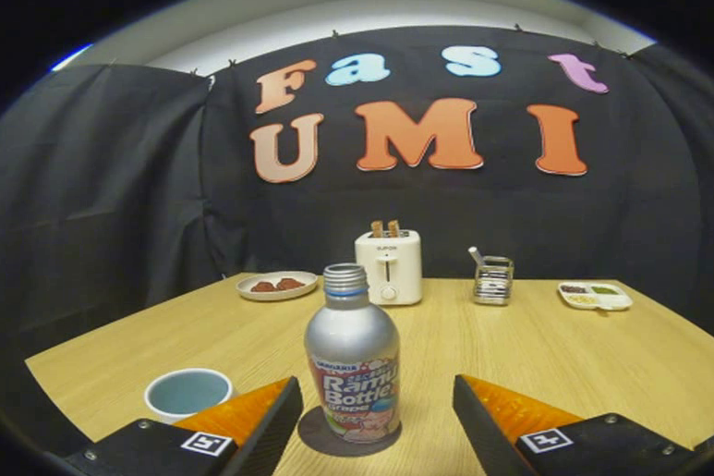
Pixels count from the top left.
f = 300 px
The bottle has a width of 7 centimeters.
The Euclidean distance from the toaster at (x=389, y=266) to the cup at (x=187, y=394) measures 52 centimeters.
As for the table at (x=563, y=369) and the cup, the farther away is the table.
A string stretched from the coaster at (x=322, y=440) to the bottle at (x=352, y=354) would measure 14 centimeters.
